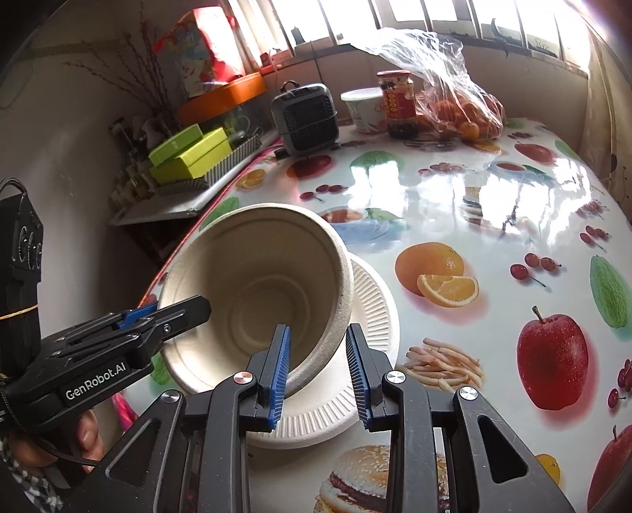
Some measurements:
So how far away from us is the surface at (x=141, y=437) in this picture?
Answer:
0.045 metres.
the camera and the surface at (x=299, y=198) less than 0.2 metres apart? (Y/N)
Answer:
N.
